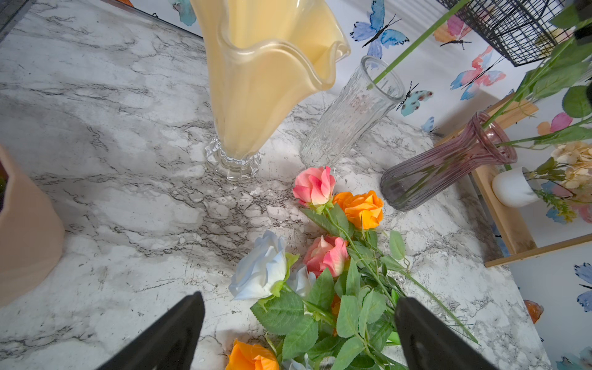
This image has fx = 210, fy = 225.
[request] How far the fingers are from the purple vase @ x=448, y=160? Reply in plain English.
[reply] The fingertips are 0.389 metres from the purple vase @ x=448, y=160.
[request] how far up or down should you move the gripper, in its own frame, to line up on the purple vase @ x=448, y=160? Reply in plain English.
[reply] The TCP, moving up or down in the gripper frame to center on the purple vase @ x=448, y=160, needs to go 0.035 metres down.
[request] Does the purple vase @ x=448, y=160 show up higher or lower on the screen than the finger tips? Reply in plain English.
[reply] The purple vase @ x=448, y=160 is higher in the picture.
